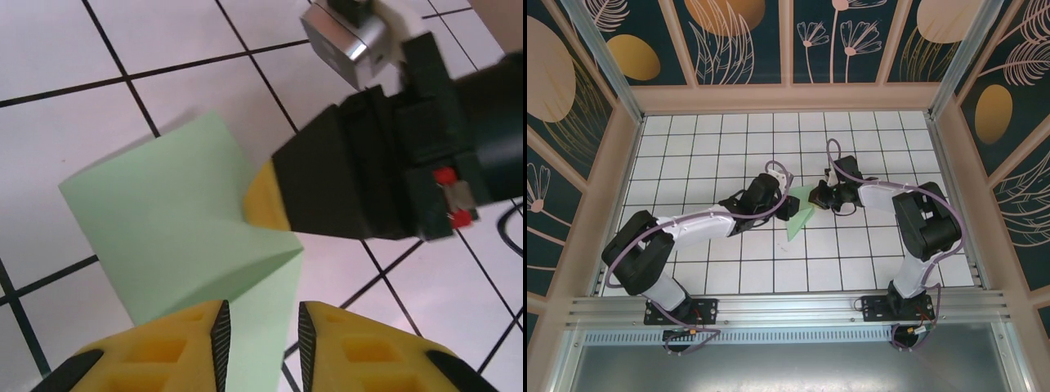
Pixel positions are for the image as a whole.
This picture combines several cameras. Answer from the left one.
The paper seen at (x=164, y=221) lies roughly 11.3 centimeters from the fingertips.
